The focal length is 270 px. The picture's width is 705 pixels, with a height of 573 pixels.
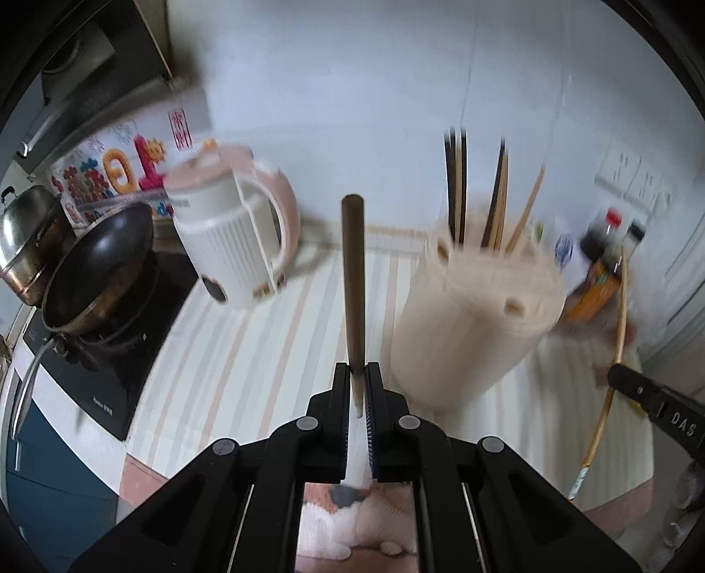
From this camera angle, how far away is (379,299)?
0.440 meters

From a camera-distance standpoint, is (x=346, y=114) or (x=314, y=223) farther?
(x=314, y=223)

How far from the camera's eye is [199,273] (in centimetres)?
39.4

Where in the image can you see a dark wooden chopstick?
(353, 282)

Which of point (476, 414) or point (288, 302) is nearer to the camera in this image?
point (476, 414)

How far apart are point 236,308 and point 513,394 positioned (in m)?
0.467

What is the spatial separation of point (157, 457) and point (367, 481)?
29.7 centimetres

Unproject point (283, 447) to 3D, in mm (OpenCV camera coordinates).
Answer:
(-21, 44, 69)

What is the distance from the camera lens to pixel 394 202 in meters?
0.436

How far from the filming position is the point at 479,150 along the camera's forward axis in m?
0.321

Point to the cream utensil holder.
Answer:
(476, 318)

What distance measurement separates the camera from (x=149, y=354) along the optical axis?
354 millimetres

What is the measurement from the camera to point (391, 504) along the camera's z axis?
0.244 m

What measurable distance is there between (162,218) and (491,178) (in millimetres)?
724

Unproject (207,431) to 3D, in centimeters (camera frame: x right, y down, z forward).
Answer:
(-20.2, 18.3, 29.8)

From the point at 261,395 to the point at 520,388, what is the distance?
387 mm

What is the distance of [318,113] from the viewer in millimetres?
324

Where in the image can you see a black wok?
(97, 269)

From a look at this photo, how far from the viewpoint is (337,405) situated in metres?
0.094

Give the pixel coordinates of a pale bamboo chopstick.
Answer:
[621, 336]

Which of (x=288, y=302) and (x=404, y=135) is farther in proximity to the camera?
(x=288, y=302)
